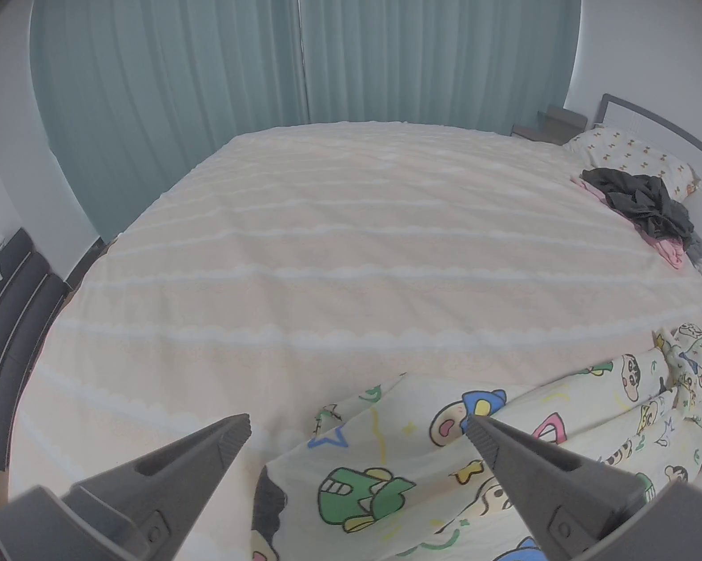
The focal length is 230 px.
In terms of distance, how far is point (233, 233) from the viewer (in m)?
0.29

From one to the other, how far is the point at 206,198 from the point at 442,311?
46.1 cm

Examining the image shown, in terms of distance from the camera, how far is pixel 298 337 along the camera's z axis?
176 millimetres

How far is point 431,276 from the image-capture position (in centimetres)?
21.8

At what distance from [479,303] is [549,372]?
8.5 cm

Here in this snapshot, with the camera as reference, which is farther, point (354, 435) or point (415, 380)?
point (415, 380)

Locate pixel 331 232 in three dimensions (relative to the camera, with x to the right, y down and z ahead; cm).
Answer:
(-2.4, -5.8, 27.8)

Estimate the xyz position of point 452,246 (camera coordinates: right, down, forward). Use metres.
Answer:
(0.116, -0.040, 0.252)

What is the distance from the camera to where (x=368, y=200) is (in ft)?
1.10

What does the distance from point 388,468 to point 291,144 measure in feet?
2.51

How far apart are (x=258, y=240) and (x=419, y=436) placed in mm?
264

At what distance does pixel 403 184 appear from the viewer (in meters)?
0.38

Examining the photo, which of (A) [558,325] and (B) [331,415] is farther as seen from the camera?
(A) [558,325]

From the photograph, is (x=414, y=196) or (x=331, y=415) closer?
(x=331, y=415)

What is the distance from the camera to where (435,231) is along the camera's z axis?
0.904ft

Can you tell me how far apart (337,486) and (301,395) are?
65 millimetres

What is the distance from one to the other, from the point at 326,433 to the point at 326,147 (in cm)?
63.9

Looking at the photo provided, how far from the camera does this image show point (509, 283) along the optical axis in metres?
0.21

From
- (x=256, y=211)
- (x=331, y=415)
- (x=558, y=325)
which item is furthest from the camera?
(x=256, y=211)

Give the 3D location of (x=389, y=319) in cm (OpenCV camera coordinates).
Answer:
(3.1, 3.2, 18.5)

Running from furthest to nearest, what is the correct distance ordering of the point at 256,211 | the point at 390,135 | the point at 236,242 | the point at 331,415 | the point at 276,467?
1. the point at 390,135
2. the point at 256,211
3. the point at 236,242
4. the point at 331,415
5. the point at 276,467

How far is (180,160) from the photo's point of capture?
1090mm

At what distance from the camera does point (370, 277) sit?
0.22 meters
